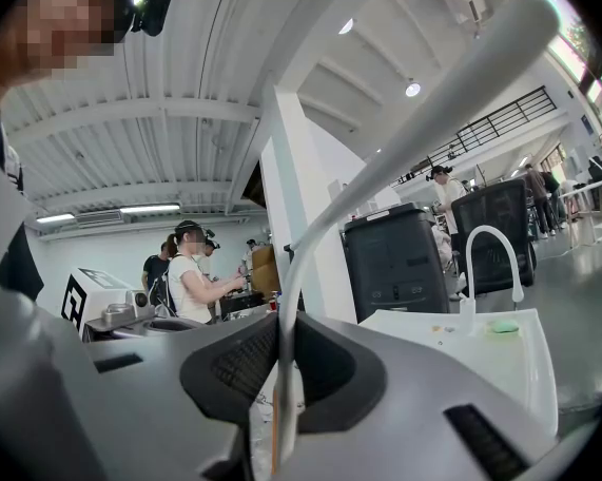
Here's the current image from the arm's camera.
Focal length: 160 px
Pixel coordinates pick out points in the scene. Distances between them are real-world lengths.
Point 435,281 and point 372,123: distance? The 3D distance between point 435,281 and point 372,123 comes to 670.4cm.
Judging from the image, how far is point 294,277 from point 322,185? Measured in 3D, the distance from point 294,277 to point 322,185 is 100.4cm.
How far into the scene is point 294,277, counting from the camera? The range from the camera to point 294,277 is 10.1cm.
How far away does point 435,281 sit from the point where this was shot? The camera sees point 435,281 at a depth of 73.1cm.
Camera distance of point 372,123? The camera's distance to point 372,123 comes out to 504.5cm.
